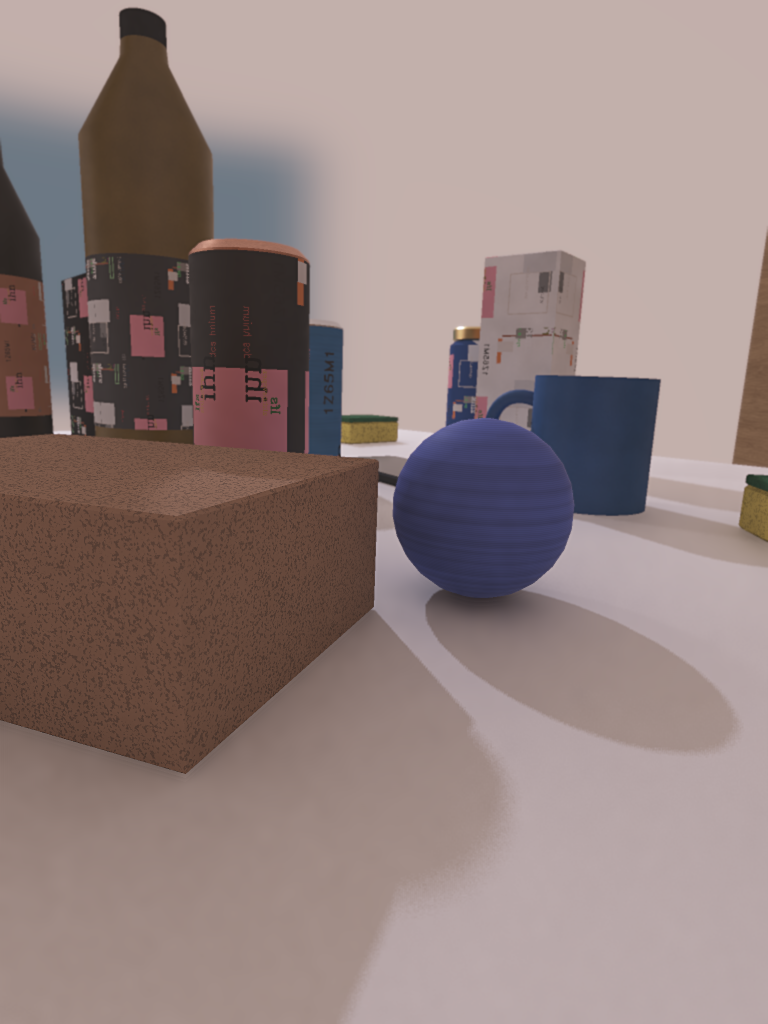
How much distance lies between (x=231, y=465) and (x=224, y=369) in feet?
0.319

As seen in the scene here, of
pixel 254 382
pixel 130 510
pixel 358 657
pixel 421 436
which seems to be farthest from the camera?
pixel 421 436

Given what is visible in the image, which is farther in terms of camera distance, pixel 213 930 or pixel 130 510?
pixel 130 510

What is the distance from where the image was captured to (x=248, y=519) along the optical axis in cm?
13.7

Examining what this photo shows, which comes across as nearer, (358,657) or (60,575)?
(60,575)

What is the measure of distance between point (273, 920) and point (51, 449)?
0.166 meters

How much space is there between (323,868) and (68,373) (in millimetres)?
661

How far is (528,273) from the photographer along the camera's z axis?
605 millimetres

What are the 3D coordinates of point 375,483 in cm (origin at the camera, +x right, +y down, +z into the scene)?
(-0.3, -1.0, 20.9)

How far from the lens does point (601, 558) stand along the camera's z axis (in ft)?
0.976

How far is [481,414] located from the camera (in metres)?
0.658

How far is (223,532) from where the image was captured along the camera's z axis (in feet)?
0.420

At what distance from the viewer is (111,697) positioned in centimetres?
12.8

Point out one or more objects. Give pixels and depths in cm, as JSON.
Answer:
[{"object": "mug", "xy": [595, 435], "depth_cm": 38.9}, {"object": "sponge", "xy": [368, 429], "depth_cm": 79.8}]

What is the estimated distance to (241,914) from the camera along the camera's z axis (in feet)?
0.307

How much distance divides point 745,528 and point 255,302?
301 mm

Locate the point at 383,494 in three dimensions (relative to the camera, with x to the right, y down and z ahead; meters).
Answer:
(0.000, -0.012, 0.445)

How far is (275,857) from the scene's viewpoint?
0.344ft
